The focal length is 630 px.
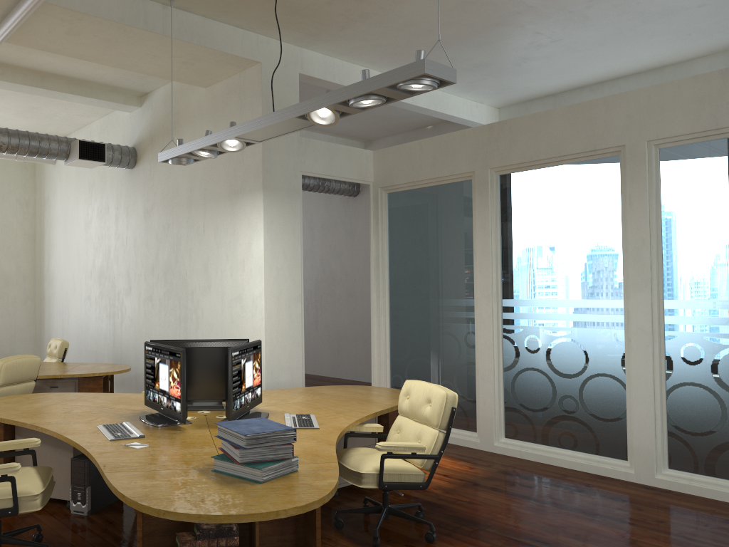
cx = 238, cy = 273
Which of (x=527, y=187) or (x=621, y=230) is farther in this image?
(x=527, y=187)

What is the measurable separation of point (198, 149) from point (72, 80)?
3.62 metres

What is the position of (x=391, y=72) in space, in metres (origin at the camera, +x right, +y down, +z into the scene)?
(0.90, -1.18, 3.70)

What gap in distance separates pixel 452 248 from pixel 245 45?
316 cm

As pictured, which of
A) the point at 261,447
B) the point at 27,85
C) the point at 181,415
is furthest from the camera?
the point at 27,85

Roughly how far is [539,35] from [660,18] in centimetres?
112

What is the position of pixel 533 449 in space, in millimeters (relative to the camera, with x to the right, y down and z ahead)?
(2900, 1731, 6202)

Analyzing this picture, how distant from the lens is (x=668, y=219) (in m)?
5.35

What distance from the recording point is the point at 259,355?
4994mm

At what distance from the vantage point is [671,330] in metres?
5.33

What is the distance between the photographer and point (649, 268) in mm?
5397

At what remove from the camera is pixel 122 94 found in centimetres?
874

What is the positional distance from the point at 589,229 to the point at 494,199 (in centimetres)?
99

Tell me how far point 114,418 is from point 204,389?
0.76 metres

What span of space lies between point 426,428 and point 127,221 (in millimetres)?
5957

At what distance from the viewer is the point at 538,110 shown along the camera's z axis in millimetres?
9138

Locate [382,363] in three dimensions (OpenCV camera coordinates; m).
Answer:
(1.76, 1.10, 7.71)

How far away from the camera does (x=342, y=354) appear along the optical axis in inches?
478

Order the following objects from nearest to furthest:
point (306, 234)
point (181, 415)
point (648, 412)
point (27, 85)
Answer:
point (181, 415) < point (648, 412) < point (27, 85) < point (306, 234)

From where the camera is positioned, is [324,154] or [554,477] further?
[324,154]

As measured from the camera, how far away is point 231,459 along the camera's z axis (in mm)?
3226

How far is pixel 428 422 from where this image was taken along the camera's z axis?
14.1 feet

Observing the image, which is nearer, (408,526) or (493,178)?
(408,526)
